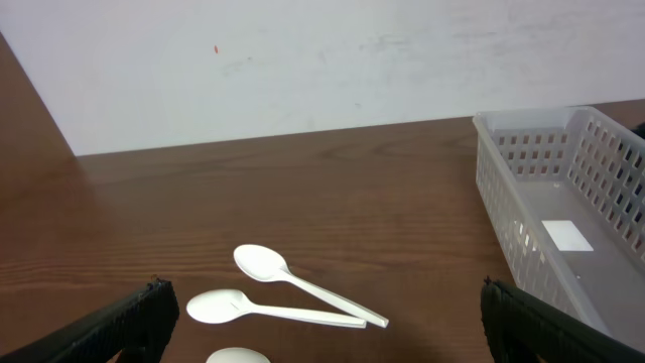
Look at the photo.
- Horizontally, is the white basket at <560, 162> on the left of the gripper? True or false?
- False
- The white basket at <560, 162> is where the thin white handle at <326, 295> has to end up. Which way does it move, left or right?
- Right
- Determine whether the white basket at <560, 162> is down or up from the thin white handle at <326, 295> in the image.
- Up
